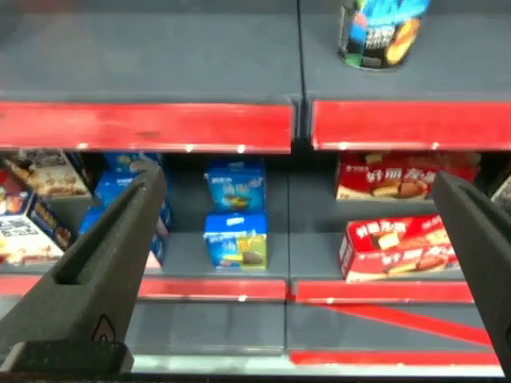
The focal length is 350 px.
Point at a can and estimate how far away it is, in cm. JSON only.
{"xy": [378, 21], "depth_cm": 28.3}
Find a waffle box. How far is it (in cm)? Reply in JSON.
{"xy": [392, 248], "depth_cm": 56.7}
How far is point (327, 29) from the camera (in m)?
0.367
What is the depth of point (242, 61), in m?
0.334
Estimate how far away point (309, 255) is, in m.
0.690
